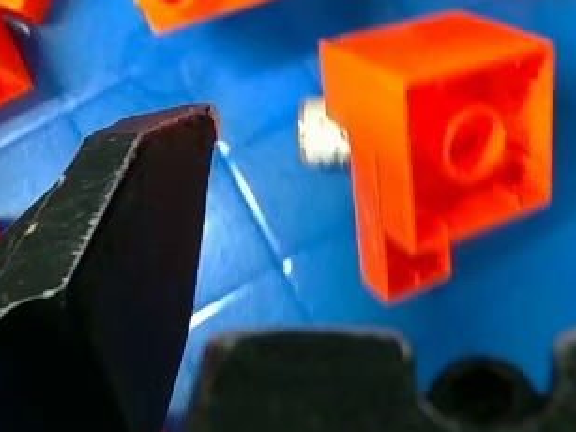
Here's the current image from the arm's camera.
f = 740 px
In three-dimensional space, how far apart are the small silvery battery and the orange brick? Tell me briefly.
Around 1.1 inches, point to point.
Can I get the width of the orange brick? Tell me briefly.
Just about 1.4 inches.
